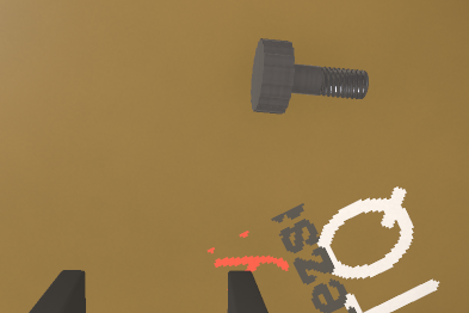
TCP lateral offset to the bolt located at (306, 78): right: 38 mm
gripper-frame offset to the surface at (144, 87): left: 4 mm / up: 53 mm / forward: 16 mm
